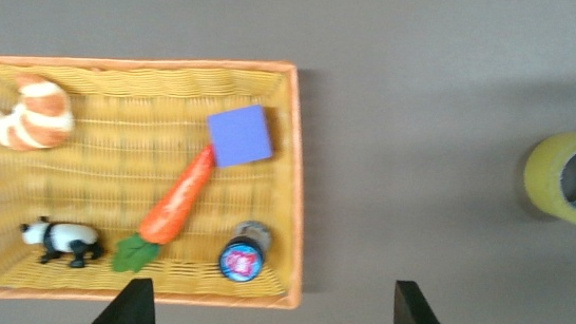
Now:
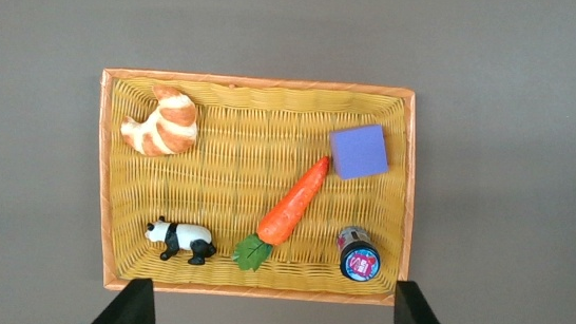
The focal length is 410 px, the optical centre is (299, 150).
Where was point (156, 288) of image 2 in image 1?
[28, 295]
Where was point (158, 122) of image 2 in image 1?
[23, 114]
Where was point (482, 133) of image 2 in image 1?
[393, 112]
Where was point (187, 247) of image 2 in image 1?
[67, 249]
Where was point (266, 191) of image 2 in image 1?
[155, 185]
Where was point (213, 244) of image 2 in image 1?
[99, 244]
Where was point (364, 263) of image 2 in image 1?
[244, 261]
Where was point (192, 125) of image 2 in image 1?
[62, 115]
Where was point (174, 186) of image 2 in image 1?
[56, 183]
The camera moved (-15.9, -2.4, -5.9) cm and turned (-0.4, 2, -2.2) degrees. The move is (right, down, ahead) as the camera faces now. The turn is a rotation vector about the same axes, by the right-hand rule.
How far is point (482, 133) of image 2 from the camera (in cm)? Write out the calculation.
In image 1: (393, 112)
Lens distortion: small
Corrected for the turn = (393, 112) rotated by (0.4, -2, 2.2) degrees = (380, 113)
Shift in x = 380 - 482 = -102 px
Pixels from centre = 380 - 299 = 81 px
Depth = (focal length * move right - pixels from centre * move ahead) / shift = (410 * (-15.9) - 81 * (-5.9)) / (-102) = (-6519 - (-477.9)) / (-102) = -6041.1 / (-102) = 59.2 cm
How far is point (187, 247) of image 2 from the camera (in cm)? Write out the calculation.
In image 1: (67, 249)
Lens distortion: small
Corrected for the turn = (67, 249) rotated by (0.4, -2, 2.2) degrees = (44, 239)
Shift in x = 44 - 187 = -143 px
Pixels from centre = 44 - 299 = -255 px
Depth = (focal length * move right - pixels from centre * move ahead) / shift = (410 * (-15.9) - (-255) * (-5.9)) / (-143) = (-6519 - 1504.5) / (-143) = -8023.5 / (-143) = 56.1 cm
